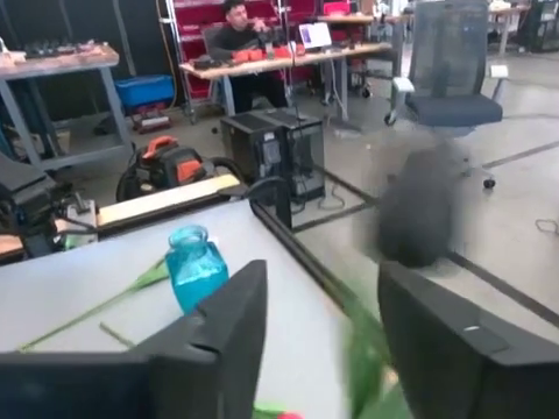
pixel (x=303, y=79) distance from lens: 440 cm
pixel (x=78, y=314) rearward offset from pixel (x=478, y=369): 46 cm
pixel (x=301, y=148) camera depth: 233 cm
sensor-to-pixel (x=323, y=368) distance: 41 cm
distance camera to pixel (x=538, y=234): 195 cm
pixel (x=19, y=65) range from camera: 219 cm
